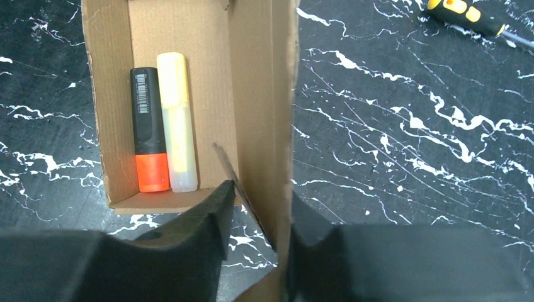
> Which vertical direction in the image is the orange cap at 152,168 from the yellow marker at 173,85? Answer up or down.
down
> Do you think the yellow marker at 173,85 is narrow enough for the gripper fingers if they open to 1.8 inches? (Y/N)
Y
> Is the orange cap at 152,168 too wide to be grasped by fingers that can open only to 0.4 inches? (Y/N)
Y
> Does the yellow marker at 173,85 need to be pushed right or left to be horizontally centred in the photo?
right
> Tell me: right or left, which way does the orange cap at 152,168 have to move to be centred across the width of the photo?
right
